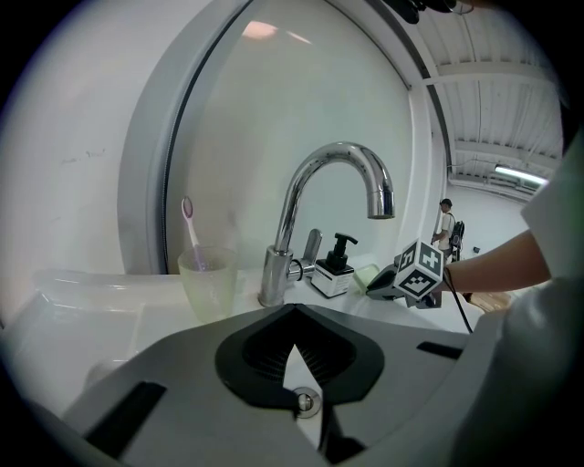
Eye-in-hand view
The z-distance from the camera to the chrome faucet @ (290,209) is 20cm.
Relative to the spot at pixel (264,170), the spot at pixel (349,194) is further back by 22cm.
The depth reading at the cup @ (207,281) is 15cm.
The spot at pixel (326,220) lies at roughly 56cm from the camera.
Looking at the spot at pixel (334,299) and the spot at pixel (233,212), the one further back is the spot at pixel (233,212).
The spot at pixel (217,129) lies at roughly 29cm from the camera.
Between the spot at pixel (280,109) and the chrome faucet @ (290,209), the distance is 40cm.
